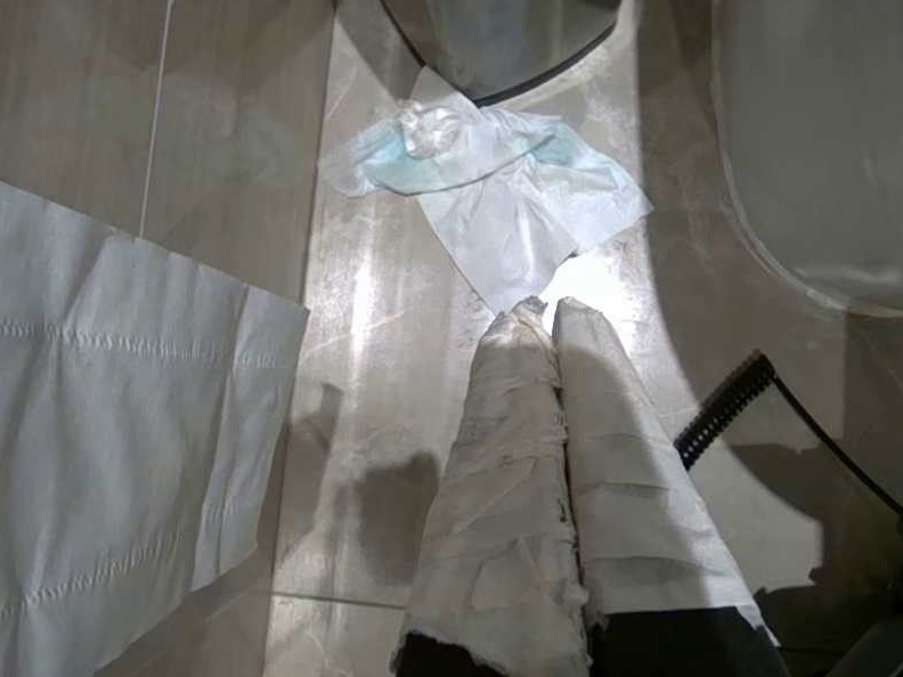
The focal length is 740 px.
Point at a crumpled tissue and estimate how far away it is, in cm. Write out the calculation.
Position in the image: (487, 177)
Edge pixels: (442, 243), (540, 115)
Apparent size = sqrt((540 - 442)^2 + (243 - 115)^2) = 161 px
Real size ≈ 14.0 cm
Distance from the camera = focal length * real size / apparent size = 740 * 14.0 / 161 = 64.3 cm
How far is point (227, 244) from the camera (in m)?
0.47
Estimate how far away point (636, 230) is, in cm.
65.3
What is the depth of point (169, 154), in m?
0.38
